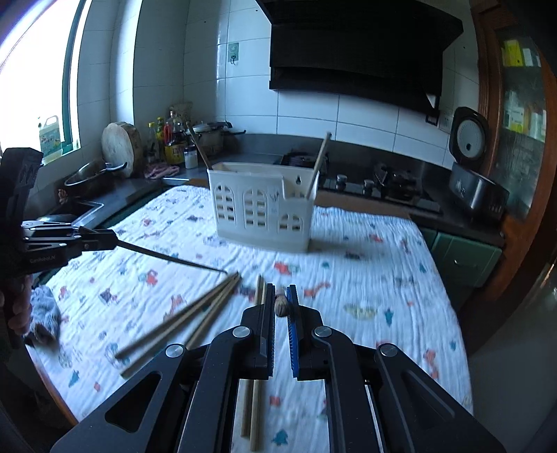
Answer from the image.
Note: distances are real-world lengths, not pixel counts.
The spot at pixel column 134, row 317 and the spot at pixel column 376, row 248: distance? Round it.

46 cm

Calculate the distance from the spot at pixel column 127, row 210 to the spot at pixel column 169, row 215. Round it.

35 cm

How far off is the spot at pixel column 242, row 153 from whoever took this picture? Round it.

117 cm

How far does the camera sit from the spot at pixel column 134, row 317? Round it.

25 cm

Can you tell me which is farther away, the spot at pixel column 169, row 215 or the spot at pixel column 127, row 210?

The spot at pixel column 127, row 210

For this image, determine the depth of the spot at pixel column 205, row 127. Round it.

99 cm

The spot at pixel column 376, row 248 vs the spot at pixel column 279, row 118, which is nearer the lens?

The spot at pixel column 376, row 248

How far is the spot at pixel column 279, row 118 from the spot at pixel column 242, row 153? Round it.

29 cm

